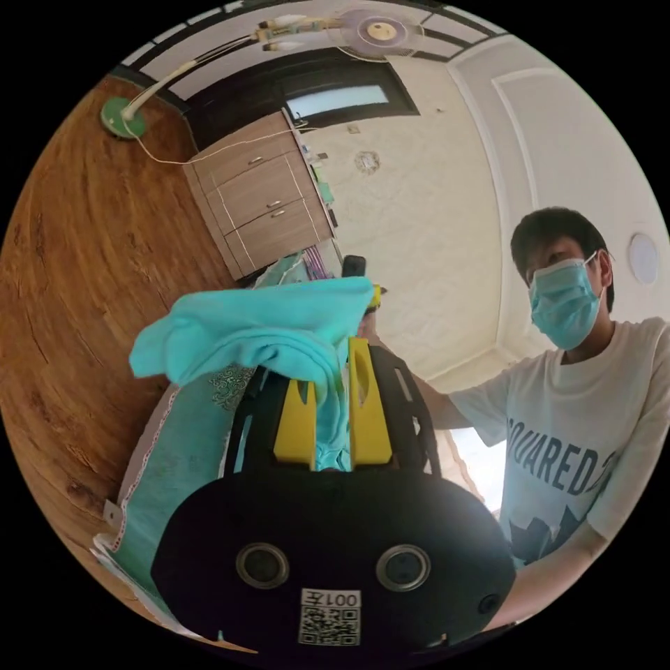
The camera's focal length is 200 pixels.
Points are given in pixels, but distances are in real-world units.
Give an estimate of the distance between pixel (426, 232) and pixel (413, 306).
It comes to 0.80 metres.
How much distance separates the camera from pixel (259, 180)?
Looks like 1.04 metres.
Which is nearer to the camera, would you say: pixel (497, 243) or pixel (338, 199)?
pixel (338, 199)
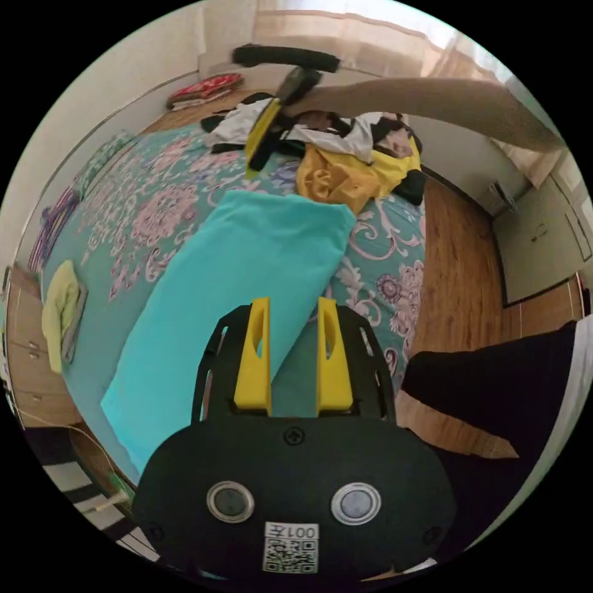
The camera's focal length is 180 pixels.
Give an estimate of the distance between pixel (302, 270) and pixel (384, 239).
It comes to 0.19 metres.
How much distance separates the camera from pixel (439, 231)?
Looks like 1.15 metres.
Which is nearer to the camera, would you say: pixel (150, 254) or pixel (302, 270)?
pixel (302, 270)
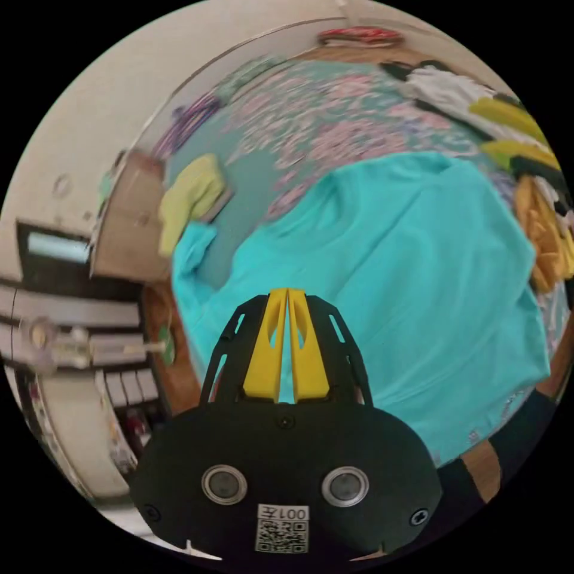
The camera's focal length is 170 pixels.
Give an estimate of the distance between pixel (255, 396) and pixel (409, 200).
It comes to 0.32 metres.
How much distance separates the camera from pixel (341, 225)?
Looks like 0.27 metres.
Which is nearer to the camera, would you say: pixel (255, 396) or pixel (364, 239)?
pixel (255, 396)
